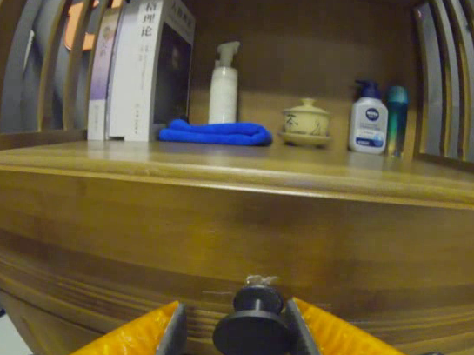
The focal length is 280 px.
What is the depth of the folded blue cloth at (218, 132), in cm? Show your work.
Actual size ≈ 14.2 cm
Edge pixels: (161, 129), (271, 135)
Size in the image = √((271 − 161)² + (135 − 129)²) = 110 px
Depth = focal length × actual size / size in the image = 280 × 14.2 / 110 = 36.1 cm
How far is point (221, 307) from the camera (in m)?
0.155
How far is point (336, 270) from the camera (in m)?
0.145
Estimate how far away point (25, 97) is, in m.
0.741
